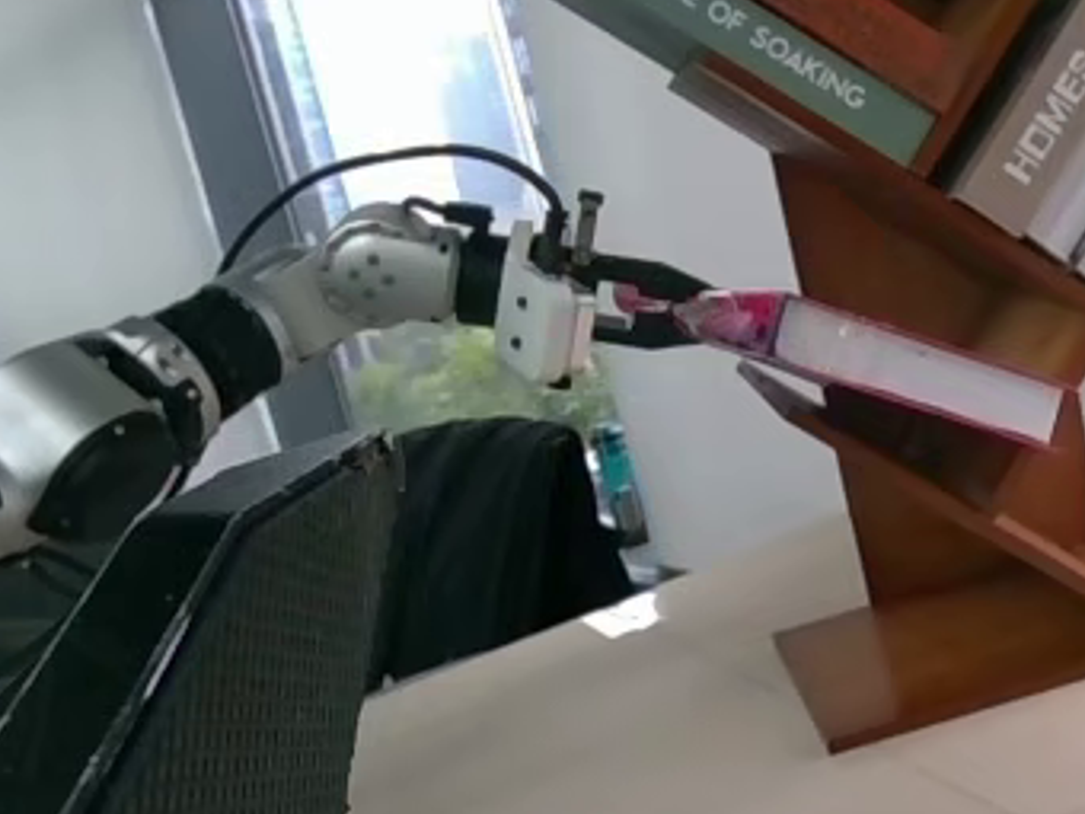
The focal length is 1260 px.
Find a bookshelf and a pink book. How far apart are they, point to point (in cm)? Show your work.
Bookshelf: at (962, 496), depth ≈ 63.1 cm
Pink book: at (796, 336), depth ≈ 58.5 cm
Gap across the image ≈ 11.8 cm
Depth gap = 63.1 − 58.5 = 4.6 cm
Straight-line distance = √(gap across the image² + depth gap²) = √(11.8² + 4.6²) = 12.7 cm
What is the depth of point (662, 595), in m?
0.892
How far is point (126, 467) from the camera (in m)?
0.511
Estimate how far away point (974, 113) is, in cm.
58.9
